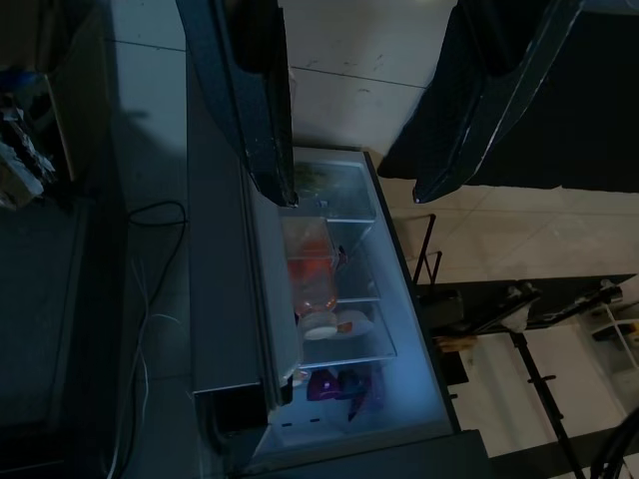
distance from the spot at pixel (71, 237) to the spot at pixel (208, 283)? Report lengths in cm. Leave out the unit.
59.4
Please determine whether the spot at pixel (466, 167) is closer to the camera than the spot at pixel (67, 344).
Yes
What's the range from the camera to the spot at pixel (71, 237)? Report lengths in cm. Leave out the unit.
78.4
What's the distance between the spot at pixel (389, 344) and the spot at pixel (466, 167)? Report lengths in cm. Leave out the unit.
110.1
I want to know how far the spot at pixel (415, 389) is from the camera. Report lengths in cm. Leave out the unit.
102.5
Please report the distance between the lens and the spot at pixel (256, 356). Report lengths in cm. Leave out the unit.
31.4
